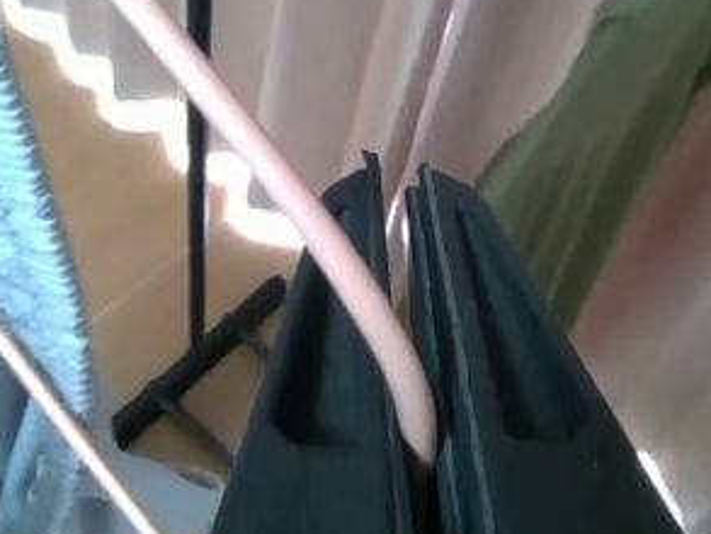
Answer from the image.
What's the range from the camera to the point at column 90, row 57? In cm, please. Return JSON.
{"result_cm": 120}
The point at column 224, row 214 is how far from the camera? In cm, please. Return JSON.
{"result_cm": 122}
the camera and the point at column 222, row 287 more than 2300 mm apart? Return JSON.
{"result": false}
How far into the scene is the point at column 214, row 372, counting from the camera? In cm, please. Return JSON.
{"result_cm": 110}
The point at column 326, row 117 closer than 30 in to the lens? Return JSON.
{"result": false}
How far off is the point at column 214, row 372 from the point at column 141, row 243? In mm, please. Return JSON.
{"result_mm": 227}
